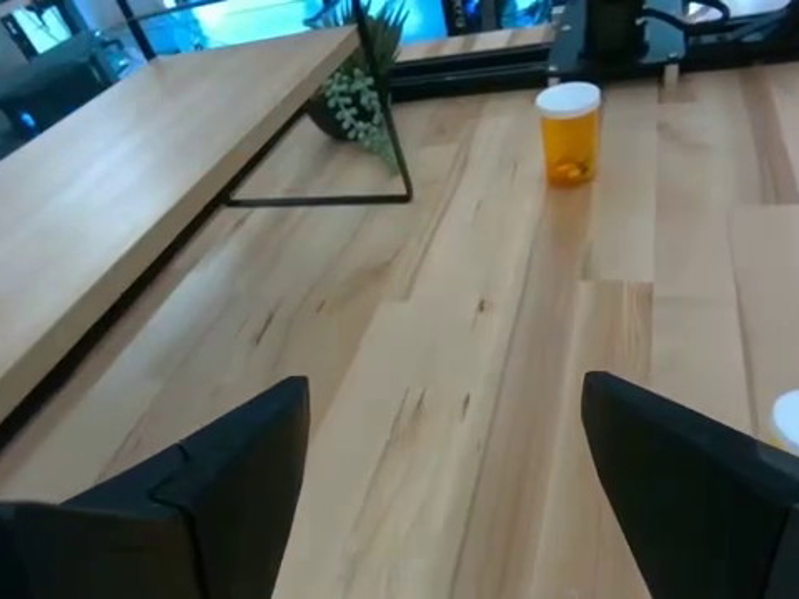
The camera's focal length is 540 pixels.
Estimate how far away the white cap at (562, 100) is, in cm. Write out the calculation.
Actual span: about 4.5 cm
Opposite edges: (536, 105), (600, 95)
Span in the image = sqrt((600 - 536)^2 + (105 - 95)^2) = 65 px
Distance = focal length * actual span / span in the image = 540 * 4.5 / 65 = 37.4 cm
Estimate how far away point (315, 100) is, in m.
0.553
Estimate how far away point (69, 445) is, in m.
0.357
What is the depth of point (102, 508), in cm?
5.7
